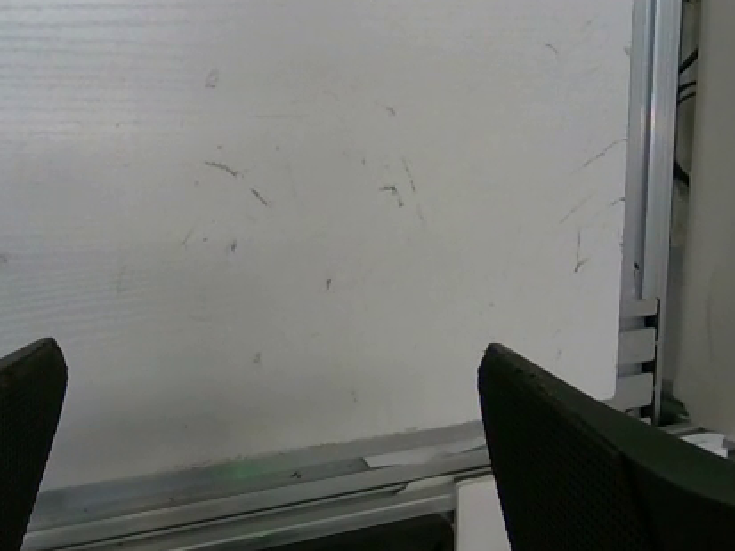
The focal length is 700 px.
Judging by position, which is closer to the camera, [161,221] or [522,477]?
[522,477]

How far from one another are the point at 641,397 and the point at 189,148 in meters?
0.331

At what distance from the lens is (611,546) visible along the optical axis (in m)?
0.090

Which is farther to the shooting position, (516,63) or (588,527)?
(516,63)

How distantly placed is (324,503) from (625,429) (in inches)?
11.55

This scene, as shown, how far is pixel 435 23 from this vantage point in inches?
13.56

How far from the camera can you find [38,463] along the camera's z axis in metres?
0.130

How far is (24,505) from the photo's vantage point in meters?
0.123

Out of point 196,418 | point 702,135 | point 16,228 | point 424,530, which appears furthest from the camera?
point 702,135

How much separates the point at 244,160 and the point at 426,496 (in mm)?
207

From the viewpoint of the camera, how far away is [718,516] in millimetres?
68

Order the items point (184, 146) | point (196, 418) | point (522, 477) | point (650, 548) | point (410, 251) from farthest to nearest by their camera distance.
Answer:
point (410, 251)
point (196, 418)
point (184, 146)
point (522, 477)
point (650, 548)

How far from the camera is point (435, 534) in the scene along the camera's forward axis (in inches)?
15.09

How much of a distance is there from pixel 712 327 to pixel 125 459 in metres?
0.385

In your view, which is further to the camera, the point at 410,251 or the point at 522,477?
the point at 410,251

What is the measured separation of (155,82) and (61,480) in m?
0.184

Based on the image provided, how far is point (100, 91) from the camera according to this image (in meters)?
0.286

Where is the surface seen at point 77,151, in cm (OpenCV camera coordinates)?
(-12.3, -5.3, 28.6)

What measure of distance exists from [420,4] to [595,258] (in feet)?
0.564

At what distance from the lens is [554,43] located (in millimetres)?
374

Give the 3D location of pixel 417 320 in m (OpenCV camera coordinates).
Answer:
(0.025, 0.023, 0.365)

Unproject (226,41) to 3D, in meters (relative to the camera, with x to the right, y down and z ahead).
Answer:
(-0.062, -0.104, 0.305)

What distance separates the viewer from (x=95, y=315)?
0.978 feet
